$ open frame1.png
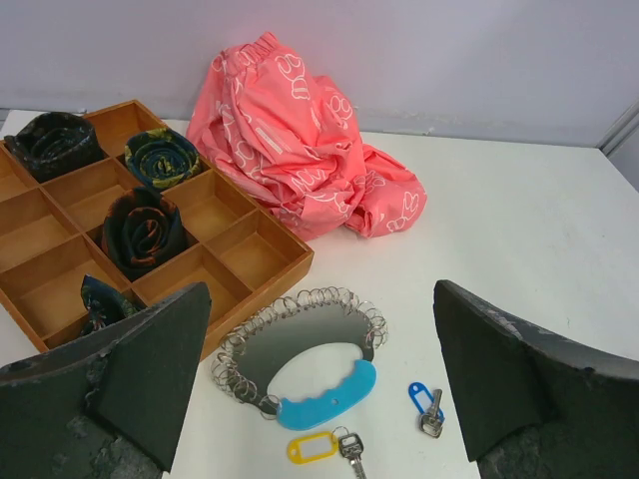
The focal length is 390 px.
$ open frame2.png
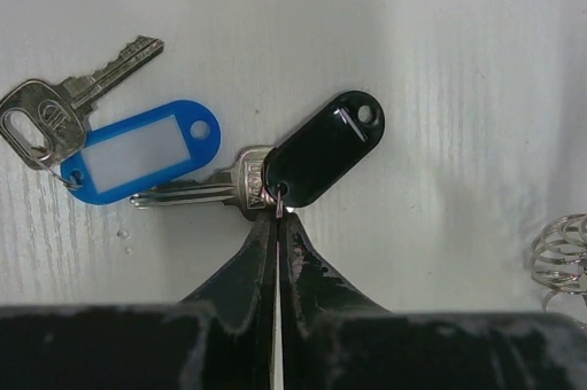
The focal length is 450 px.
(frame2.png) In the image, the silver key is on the left.
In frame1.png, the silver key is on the right.
